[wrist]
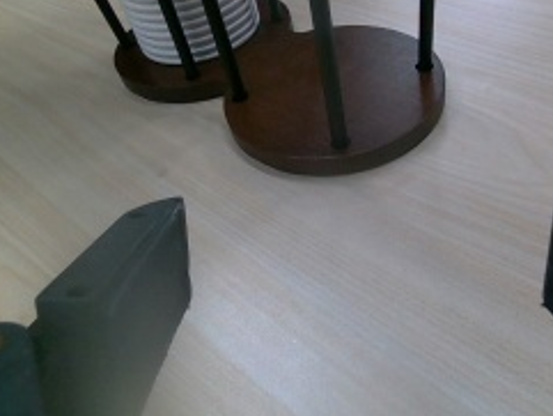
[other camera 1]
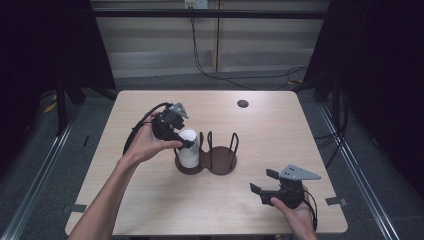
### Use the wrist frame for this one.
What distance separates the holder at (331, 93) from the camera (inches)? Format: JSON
{"estimate_in": 7.3}

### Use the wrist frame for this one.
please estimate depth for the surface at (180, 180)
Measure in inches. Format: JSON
{"estimate_in": 9.1}

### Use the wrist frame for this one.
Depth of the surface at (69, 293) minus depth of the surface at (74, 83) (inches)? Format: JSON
{"estimate_in": -9.6}

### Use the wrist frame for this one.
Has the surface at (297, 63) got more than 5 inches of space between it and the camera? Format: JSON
{"estimate": true}

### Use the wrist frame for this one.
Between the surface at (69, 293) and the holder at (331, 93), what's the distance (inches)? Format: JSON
{"estimate_in": 5.4}

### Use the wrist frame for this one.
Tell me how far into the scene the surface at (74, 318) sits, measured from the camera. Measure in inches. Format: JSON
{"estimate_in": 2.6}

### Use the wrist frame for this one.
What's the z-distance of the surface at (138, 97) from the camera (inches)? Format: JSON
{"estimate_in": 11.3}

